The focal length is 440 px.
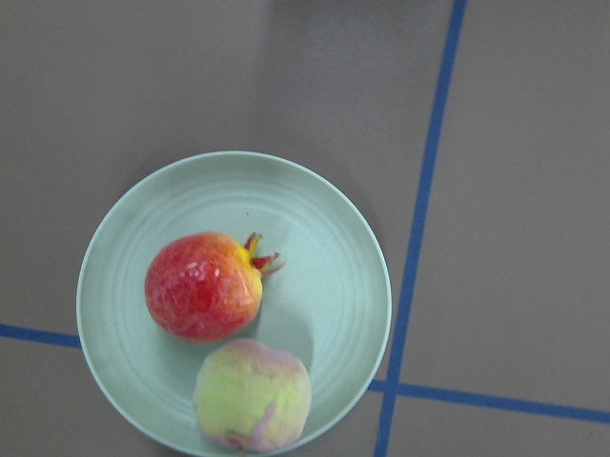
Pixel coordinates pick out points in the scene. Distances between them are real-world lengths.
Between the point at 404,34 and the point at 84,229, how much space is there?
0.303m

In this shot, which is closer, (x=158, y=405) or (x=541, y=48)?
(x=158, y=405)

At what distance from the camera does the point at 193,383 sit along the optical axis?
344 millimetres

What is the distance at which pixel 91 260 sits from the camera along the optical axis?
328 millimetres

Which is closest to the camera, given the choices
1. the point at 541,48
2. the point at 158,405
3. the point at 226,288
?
the point at 226,288

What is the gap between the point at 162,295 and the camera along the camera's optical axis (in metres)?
0.280

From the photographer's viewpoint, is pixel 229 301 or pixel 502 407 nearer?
pixel 229 301

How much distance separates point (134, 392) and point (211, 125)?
216 millimetres

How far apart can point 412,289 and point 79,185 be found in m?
0.280

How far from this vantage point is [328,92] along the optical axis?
0.356 meters

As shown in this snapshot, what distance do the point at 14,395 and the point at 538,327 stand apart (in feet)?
1.384

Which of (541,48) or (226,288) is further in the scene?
(541,48)

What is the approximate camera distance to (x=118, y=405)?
32.1 centimetres

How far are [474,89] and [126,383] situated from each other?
357 mm

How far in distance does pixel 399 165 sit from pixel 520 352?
178 mm

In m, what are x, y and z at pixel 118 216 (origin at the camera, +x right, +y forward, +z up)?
(-0.139, 0.328, 0.008)

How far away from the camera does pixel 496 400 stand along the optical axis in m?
0.349

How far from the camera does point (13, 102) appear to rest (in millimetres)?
357

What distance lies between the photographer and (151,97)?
14.00 inches

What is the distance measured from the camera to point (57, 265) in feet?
1.157

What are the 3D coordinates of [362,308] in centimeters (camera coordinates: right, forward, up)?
(4.4, 33.7, -6.3)

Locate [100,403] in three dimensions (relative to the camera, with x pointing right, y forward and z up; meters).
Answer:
(-0.163, 0.349, -0.141)

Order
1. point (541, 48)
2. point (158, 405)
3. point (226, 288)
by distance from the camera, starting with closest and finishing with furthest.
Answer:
point (226, 288)
point (158, 405)
point (541, 48)
